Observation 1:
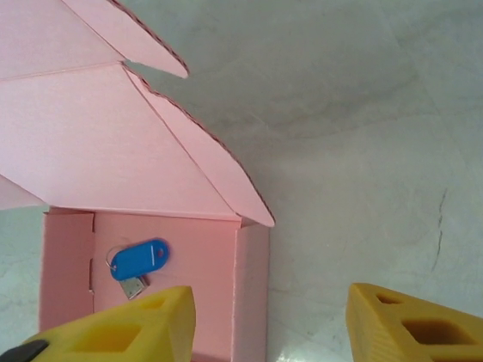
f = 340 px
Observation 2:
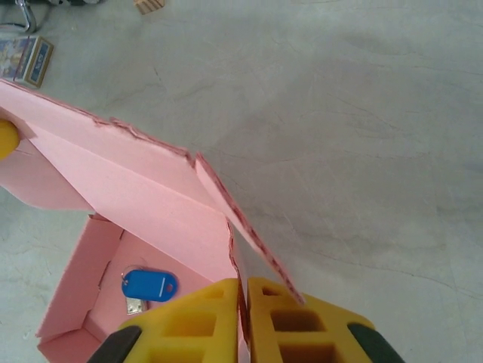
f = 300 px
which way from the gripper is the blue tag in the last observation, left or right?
left

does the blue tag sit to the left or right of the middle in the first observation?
left

